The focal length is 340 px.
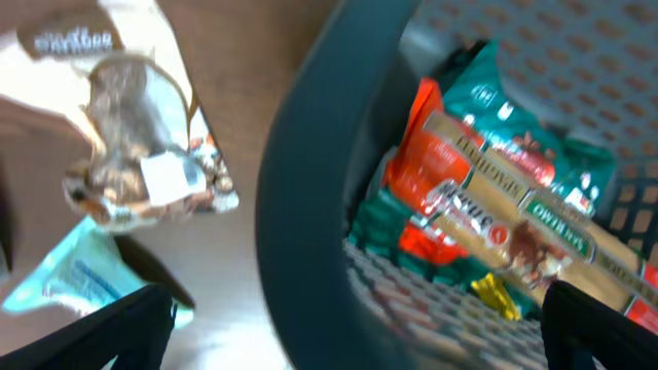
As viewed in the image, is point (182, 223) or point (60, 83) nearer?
point (60, 83)

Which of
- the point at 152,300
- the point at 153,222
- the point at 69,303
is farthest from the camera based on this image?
the point at 153,222

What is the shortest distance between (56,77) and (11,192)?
11.8cm

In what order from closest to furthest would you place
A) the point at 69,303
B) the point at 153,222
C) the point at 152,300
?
the point at 152,300 → the point at 69,303 → the point at 153,222

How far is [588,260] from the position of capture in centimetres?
27.0

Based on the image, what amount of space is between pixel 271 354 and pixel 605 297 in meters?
0.307

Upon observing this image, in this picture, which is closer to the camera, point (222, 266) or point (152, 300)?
point (152, 300)

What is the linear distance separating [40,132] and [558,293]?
1.289ft

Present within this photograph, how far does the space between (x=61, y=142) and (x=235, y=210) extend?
16.8cm

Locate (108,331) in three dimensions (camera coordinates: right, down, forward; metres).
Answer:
(-0.047, 0.031, 0.070)

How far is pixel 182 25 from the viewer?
328mm

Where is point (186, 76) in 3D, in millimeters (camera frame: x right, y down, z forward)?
(-142, -107, 325)

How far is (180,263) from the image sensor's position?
1.068 feet

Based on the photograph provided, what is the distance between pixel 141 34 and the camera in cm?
30.8

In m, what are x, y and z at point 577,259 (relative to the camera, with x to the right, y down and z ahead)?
(0.200, 0.060, 0.268)

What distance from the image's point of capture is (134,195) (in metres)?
0.283

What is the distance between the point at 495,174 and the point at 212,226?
26.4cm

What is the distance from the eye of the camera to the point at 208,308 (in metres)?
0.332

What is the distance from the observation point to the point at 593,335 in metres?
0.071

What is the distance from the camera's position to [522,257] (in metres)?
0.267

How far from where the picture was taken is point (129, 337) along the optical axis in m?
0.077

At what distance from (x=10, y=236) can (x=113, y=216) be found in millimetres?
104

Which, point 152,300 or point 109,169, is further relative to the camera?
point 109,169
